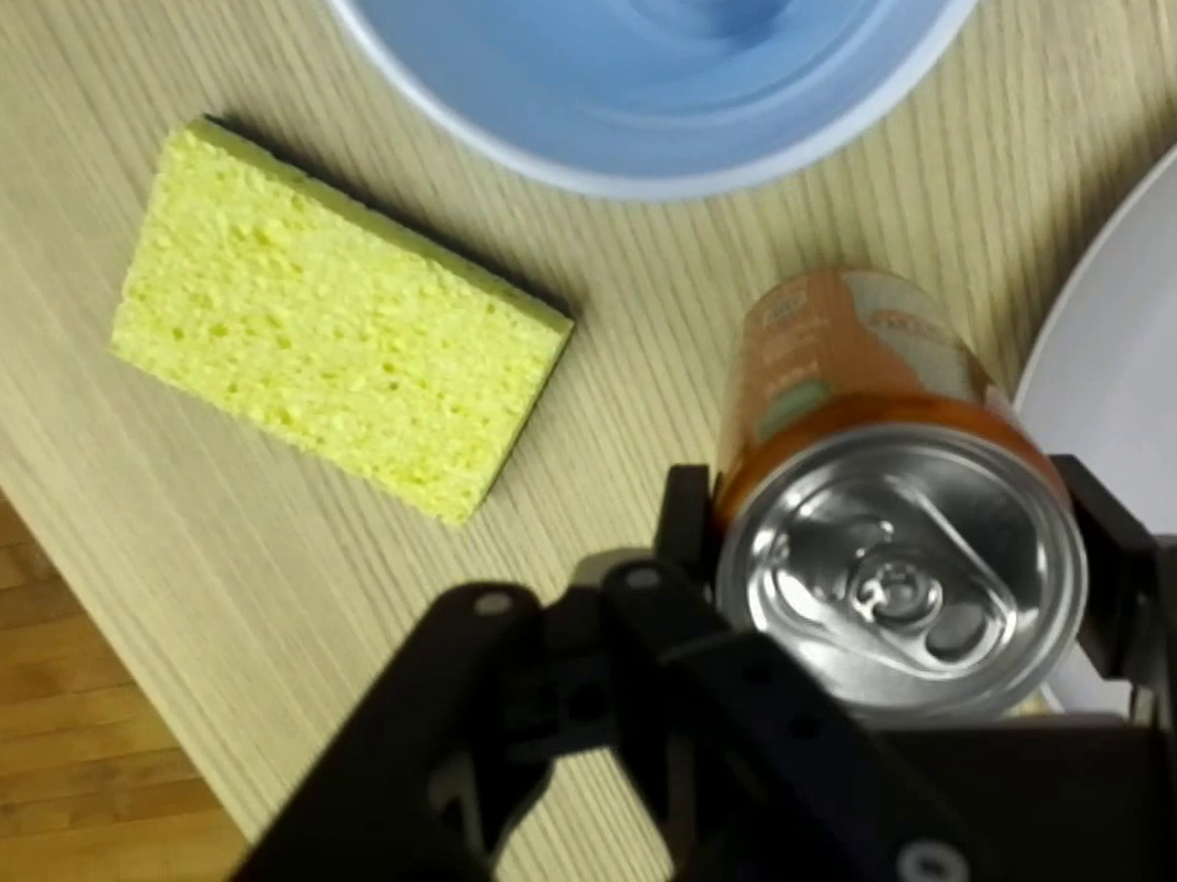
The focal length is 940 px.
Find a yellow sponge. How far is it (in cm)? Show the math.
Position in the image: (346, 320)
Opposite edges: (140, 227), (523, 426)
Span in the image = sqrt((523 - 140)^2 + (426 - 227)^2) = 432 px
Physical span ≈ 11.0 cm
Depth = focal length * physical span / span in the image = 940 * 11.0 / 432 = 23.9 cm
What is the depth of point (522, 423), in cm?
26.2
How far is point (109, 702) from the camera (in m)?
1.429
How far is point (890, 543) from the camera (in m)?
0.138
